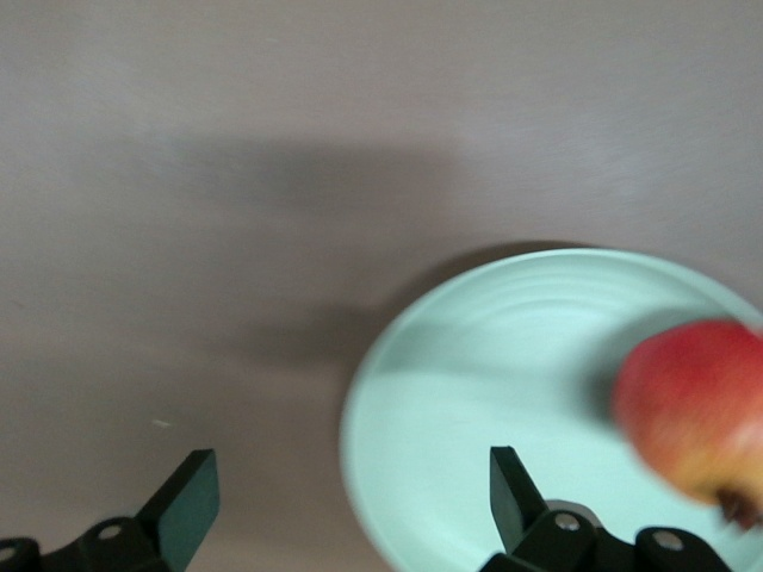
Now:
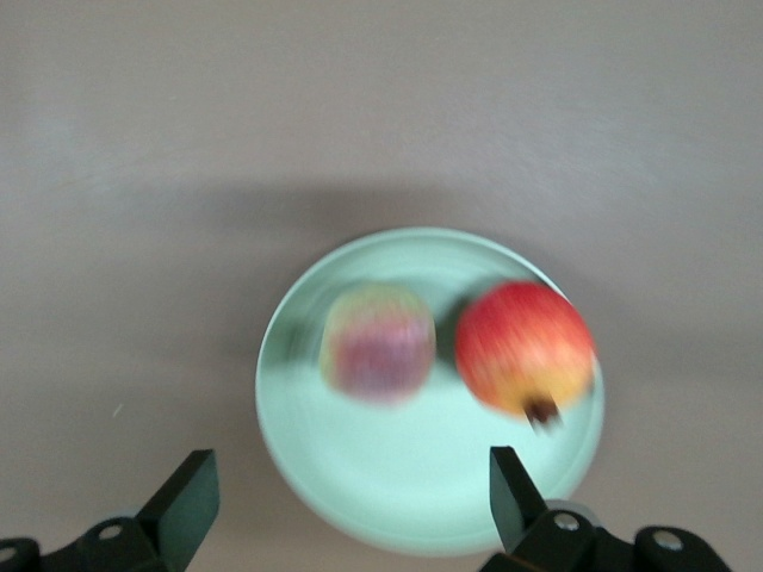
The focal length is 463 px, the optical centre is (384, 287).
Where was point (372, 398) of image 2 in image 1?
hidden
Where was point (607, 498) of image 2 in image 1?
out of view
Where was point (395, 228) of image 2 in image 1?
[553, 243]
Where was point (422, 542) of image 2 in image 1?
out of view
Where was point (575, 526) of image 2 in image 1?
on the gripper
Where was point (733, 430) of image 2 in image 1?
out of view
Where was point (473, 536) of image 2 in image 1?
out of view
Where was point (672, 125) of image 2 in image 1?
out of view
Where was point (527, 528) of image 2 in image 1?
on the gripper
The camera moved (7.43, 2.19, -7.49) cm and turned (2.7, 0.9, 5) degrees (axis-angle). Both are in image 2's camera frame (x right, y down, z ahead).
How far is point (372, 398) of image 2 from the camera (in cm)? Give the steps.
Same point in image 1: hidden, so can't triangulate
Estimated depth ≈ 26.8 cm
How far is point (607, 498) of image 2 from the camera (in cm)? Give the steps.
Same point in image 1: out of view, so can't triangulate
Estimated depth ≈ 33.4 cm
